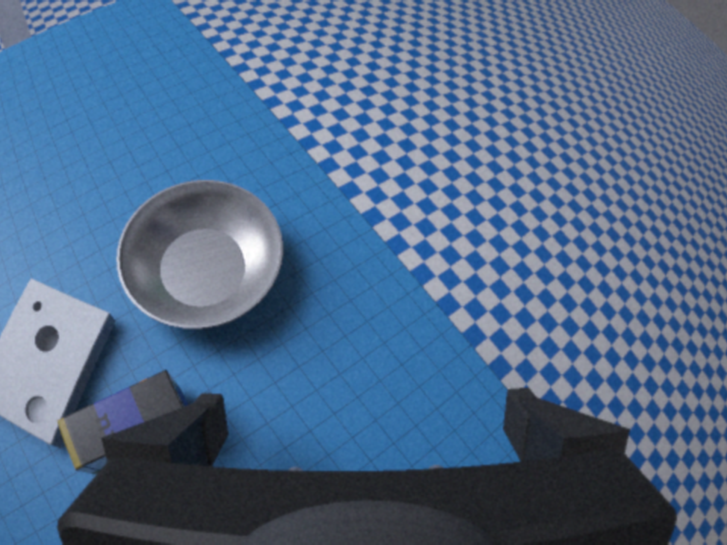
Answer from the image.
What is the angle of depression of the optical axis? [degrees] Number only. 60
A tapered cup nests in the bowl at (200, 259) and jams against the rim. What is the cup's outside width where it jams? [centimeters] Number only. 8
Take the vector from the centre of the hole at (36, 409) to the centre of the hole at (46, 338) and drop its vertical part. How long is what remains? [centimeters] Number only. 4
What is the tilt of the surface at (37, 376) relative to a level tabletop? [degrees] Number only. 0
